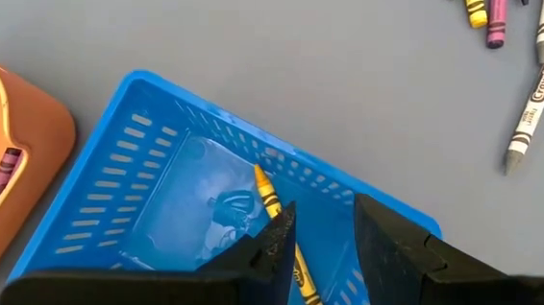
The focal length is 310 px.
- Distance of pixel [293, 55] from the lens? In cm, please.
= 19.3
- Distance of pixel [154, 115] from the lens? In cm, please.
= 16.0
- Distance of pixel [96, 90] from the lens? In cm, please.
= 19.9
